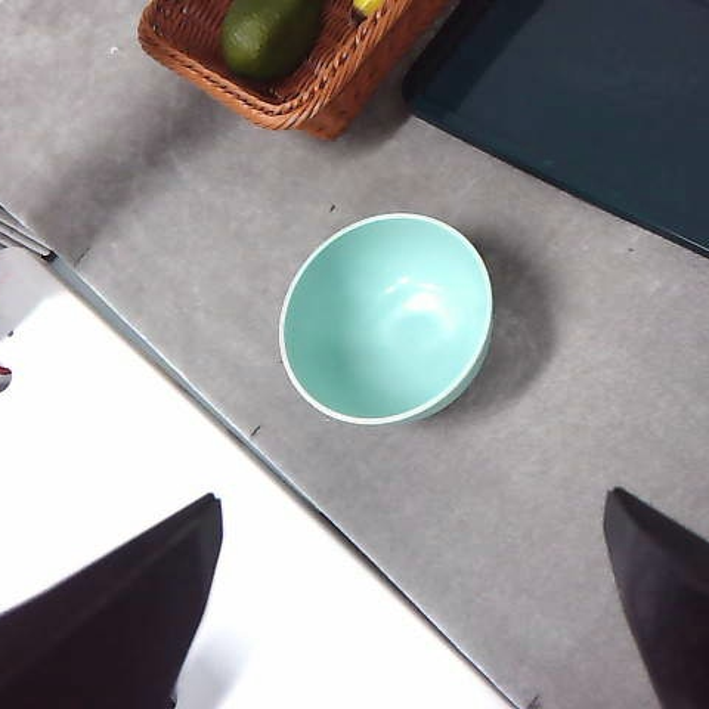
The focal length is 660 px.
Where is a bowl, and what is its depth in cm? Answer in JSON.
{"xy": [386, 318], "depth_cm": 40.3}
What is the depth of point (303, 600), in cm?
37.4
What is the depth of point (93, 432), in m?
0.461
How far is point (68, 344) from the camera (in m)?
0.495
